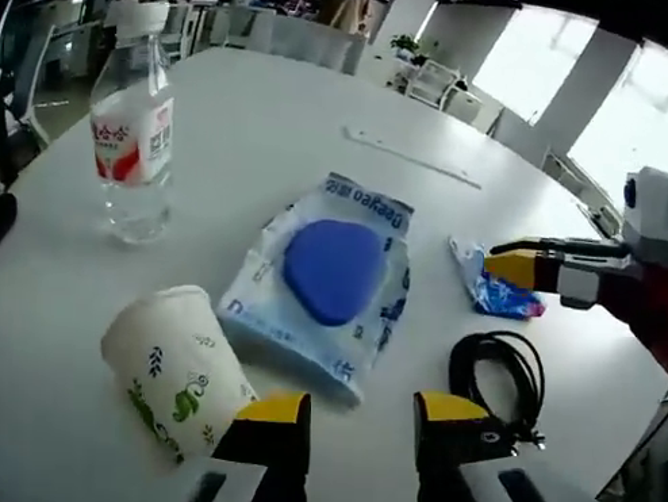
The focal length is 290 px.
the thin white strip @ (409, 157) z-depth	46 cm
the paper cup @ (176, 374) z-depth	9 cm
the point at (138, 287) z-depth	17 cm
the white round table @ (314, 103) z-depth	51 cm
